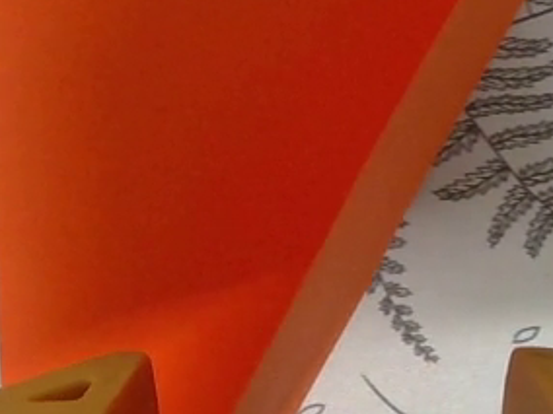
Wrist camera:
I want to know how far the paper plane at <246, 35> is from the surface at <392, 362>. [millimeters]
57

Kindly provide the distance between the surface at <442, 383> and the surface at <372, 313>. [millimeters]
16

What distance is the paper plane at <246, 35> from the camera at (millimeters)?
107

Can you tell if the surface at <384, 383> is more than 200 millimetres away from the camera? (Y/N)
N

